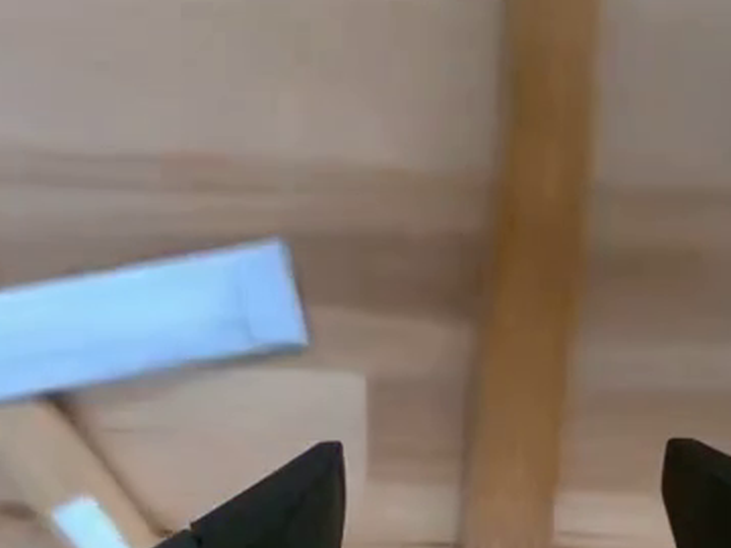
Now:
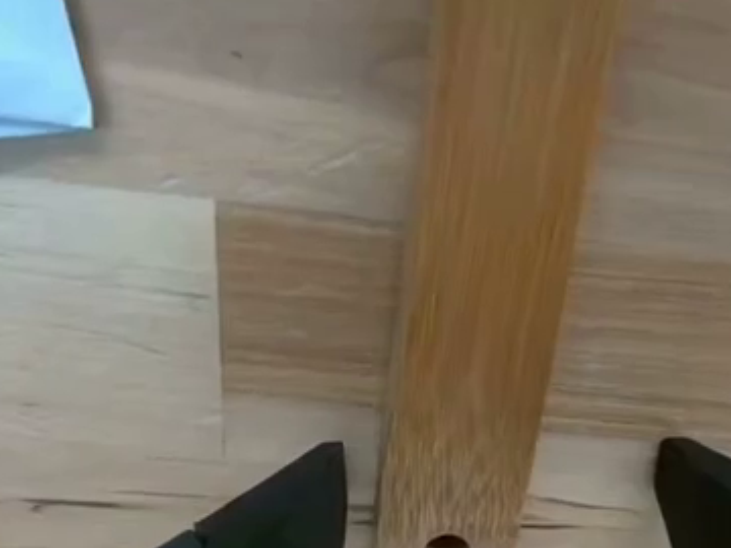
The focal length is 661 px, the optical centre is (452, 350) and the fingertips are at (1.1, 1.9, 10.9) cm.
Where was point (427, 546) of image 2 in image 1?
out of view
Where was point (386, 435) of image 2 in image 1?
[466, 497]
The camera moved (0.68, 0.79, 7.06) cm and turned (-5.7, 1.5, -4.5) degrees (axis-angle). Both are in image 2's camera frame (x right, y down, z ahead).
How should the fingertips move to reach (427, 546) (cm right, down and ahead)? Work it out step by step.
In image 1: out of view, so can't triangulate
Depth ≈ 10.5 cm
Right of the camera = (x - centre x) × depth / focal length = (427 - 452) × 10.5 / 661 = -0.4 cm
Down from the camera = (y - centre y) × depth / focal length = (546 - 350) × 10.5 / 661 = 3.1 cm
From the fingertips = (right, down, depth) - fingertips = (-0.4, 3.1, 10.5) - (1.1, 1.9, 10.9) = (-1.5, 1.2, -0.4) cm
Is that point where the fingertips would close? maybe
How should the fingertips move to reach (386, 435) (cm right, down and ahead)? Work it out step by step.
In image 1: (466, 497)
Lens distortion: small
Without the rotation = (466, 497) rotated by (5.7, -1.5, 4.5) degrees = (440, 429)
Disparity in x = 440 - 386 = 54 px
Pixels from centre = 440 - 452 = -12 px
Depth = (focal length × move right - pixels from centre × move ahead) / disparity = (661 × 0.68 - (-12) × 7.06) / 54 = (449.48 - (-84.72)) / 54 = 534.2 / 54 = 9.9 cm
Right of the camera = (x - centre x) × depth / focal length = (386 - 452) × 9.9 / 661 = -1.0 cm
Down from the camera = (y - centre y) × depth / focal length = (435 - 350) × 9.9 / 661 = 1.3 cm
From the fingertips = (right, down, depth) - fingertips = (-1.0, 1.3, 9.9) - (1.1, 1.9, 10.9) = (-2.1, -0.6, -1.0) cm
Is that point where the fingertips would close? maybe
